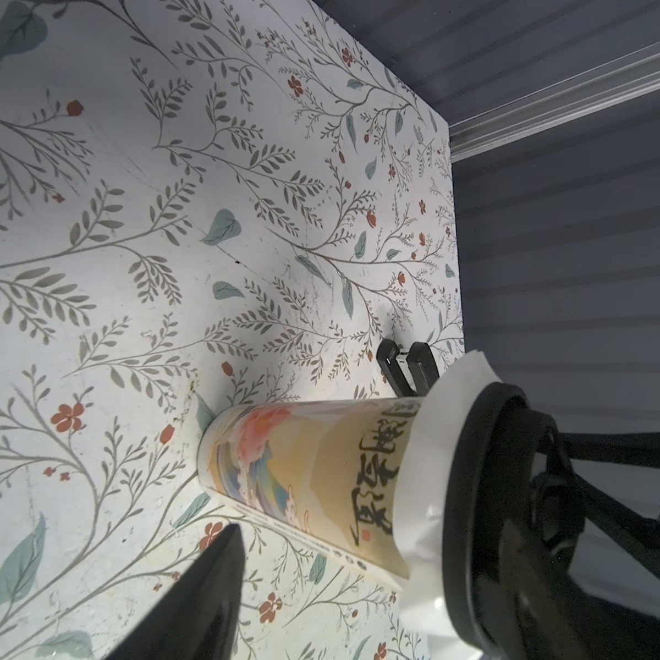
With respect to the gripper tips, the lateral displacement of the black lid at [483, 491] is 0.034 m right.
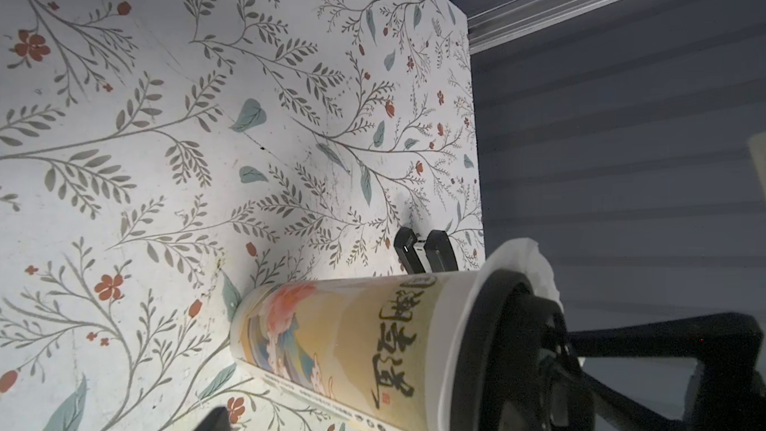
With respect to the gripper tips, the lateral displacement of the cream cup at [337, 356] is 0.011 m left.
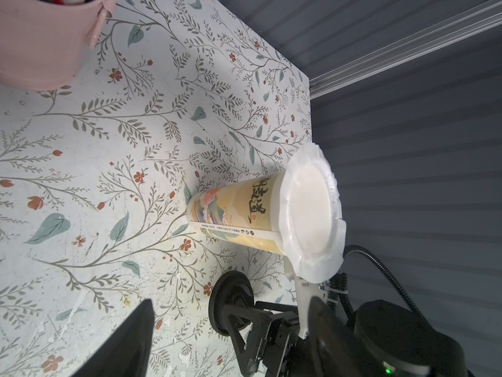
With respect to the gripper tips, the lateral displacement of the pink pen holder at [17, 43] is 0.141 m left.
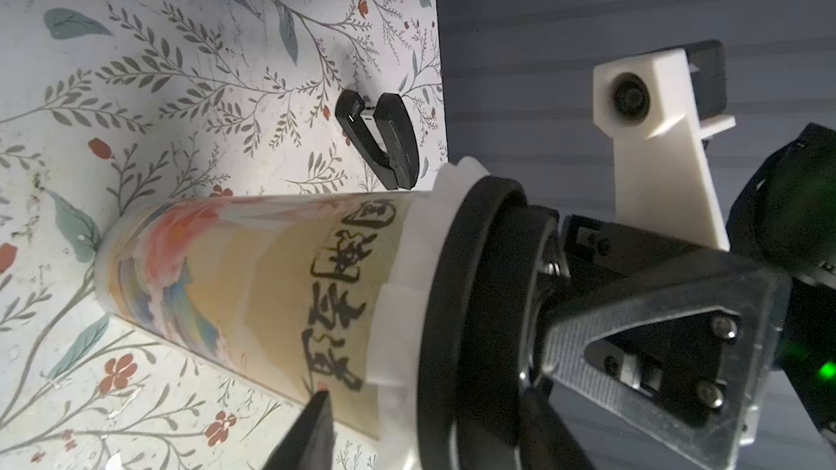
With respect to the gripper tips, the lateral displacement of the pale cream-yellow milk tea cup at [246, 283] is 0.053 m left.
